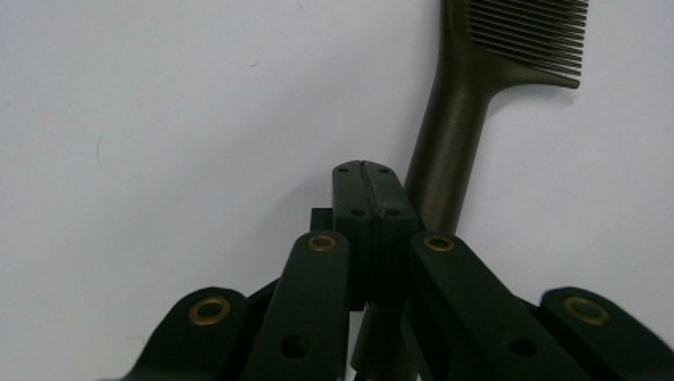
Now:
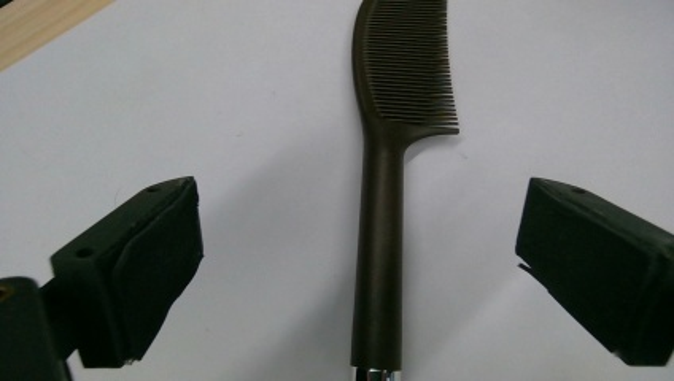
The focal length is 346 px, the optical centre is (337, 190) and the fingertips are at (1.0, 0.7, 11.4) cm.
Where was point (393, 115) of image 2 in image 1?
[489, 42]
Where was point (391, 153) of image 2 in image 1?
[473, 96]
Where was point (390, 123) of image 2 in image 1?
[482, 52]
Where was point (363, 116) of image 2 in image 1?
[444, 34]
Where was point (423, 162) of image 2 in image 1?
[513, 121]
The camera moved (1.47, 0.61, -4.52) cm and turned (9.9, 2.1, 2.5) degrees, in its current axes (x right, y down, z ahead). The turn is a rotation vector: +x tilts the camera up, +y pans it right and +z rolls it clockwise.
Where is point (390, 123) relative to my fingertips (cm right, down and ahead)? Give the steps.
Same point in image 1: (482, 52)
Lens distortion: small
Without the rotation = (482, 52) rotated by (-9.9, -2.1, -2.5) degrees = (456, 113)
Shift in x = 456 - 390 = 66 px
Pixels from centre = 456 - 337 = 119 px
Depth = (focal length · move right - pixels from centre · move ahead) / shift = (346 · 1.47 - 119 · (-4.52)) / 66 = (508.62 - (-537.88)) / 66 = 1046.5 / 66 = 15.9 cm
Right of the camera = (x - centre x) · depth / focal length = (390 - 337) · 15.9 / 346 = 2.4 cm
Down from the camera = (y - centre y) · depth / focal length = (123 - 190) · 15.9 / 346 = -3.1 cm
Offset = (right, down, depth) - fingertips = (2.4, -3.1, 15.9) - (1.0, 0.7, 11.4) = (1.4, -3.8, 4.5) cm
Is that point where the fingertips would close? no
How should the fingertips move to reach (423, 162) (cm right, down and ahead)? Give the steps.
Same point in image 1: (513, 121)
Lens distortion: small
Without the rotation = (513, 121) rotated by (-9.9, -2.1, -2.5) degrees = (492, 175)
Shift in x = 492 - 423 = 69 px
Pixels from centre = 492 - 337 = 155 px
Depth = (focal length · move right - pixels from centre · move ahead) / shift = (346 · 1.47 - 155 · (-4.52)) / 69 = (508.62 - (-700.6)) / 69 = 1209.22 / 69 = 17.5 cm
Right of the camera = (x - centre x) · depth / focal length = (423 - 337) · 17.5 / 346 = 4.3 cm
Down from the camera = (y - centre y) · depth / focal length = (162 - 190) · 17.5 / 346 = -1.4 cm
Offset = (right, down, depth) - fingertips = (4.3, -1.4, 17.5) - (1.0, 0.7, 11.4) = (3.3, -2.1, 6.1) cm
Is that point where the fingertips would close? no
